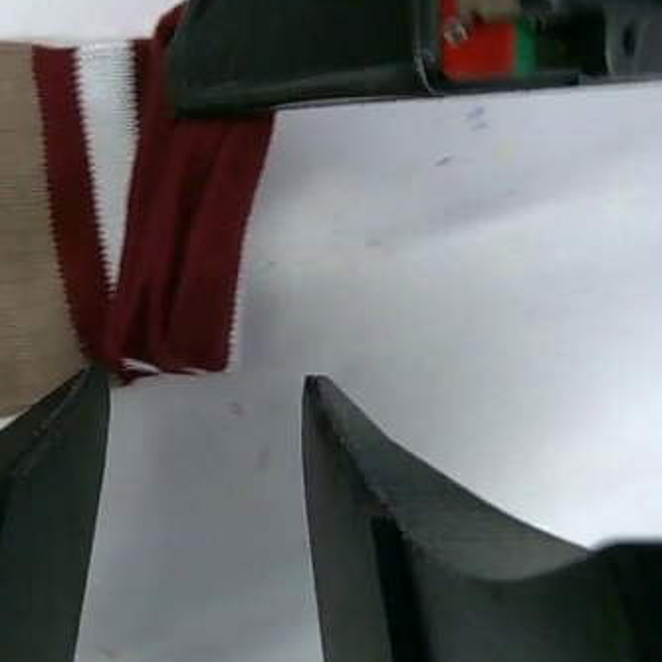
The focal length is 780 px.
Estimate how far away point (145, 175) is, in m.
0.166
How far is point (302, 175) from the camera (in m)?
0.198
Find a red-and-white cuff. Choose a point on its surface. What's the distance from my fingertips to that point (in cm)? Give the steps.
Where the fingertips would meet: at (204, 390), depth: about 14.9 cm
Red-and-white cuff: at (151, 189), depth: about 16.5 cm
Forward = object depth - fingertip depth = 16.5 - 14.9 = 1.6 cm
Right of the fingertips: about -1.2 cm
Down from the fingertips: about -4.1 cm
Distance = sqrt(forward^2 + right^2 + down^2) = sqrt(1.6^2 + (-1.2)^2 + (-4.1)^2) = 4.6 cm
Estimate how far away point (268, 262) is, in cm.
19.6
